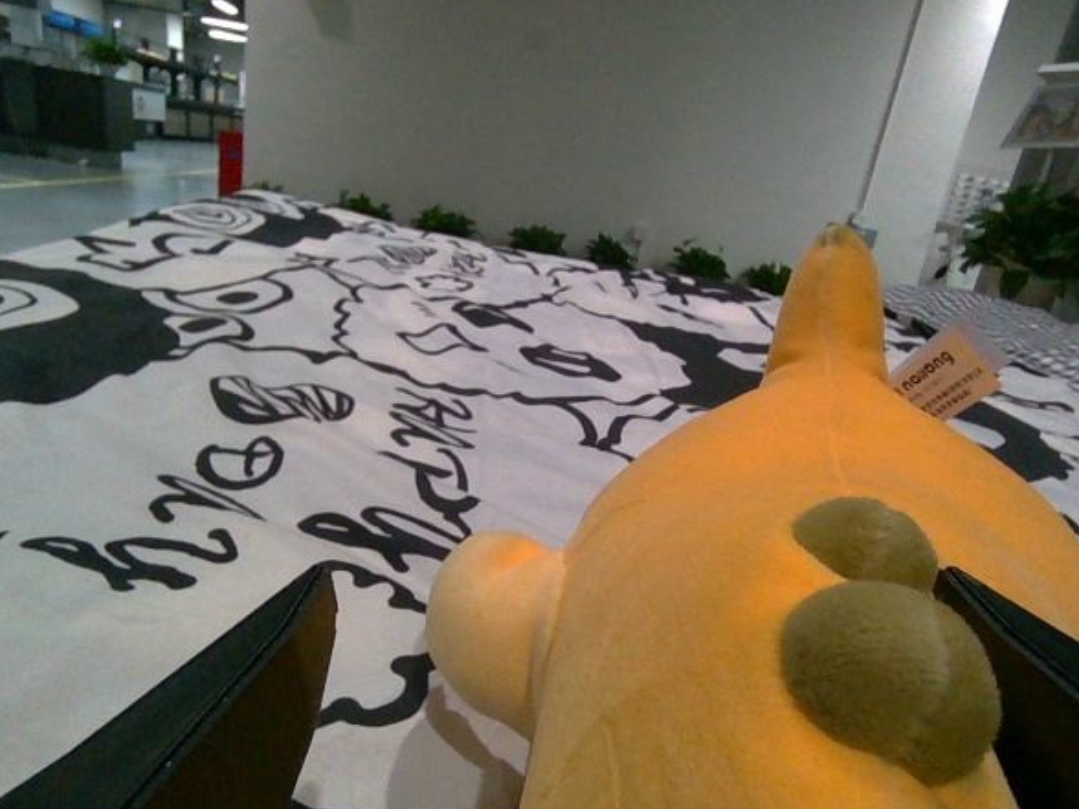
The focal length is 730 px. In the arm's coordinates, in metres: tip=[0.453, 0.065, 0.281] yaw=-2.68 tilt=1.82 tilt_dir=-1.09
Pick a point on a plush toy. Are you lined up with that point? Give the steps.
Plush toy: pixel (738, 679)
Where the gripper would land, going straight down: (620, 632)
Gap right in the picture ≈ 0.011 m
Gap up in the picture ≈ -0.020 m
Picture right, in the arm's axes = (cos(yaw), sin(yaw)) = (cos(-2.68), sin(-2.68)) = (-0.895, -0.445)
Picture up, in the arm's axes = (-sin(yaw), cos(yaw)) = (0.445, -0.895)
Move = gap right × picture right + gap up × picture up = 0.011 × (-0.895, -0.445) + (-0.020) × (0.445, -0.895) = (-0.019, 0.013) m
Goal = tip + move = (0.453, 0.065) + (-0.019, 0.013) = (0.434, 0.078) m
Distance to move = √((-0.019)² + 0.013²) = 0.023 m
Lined up (within 0.02 m)? 0.023 ≥ 0.02, so no
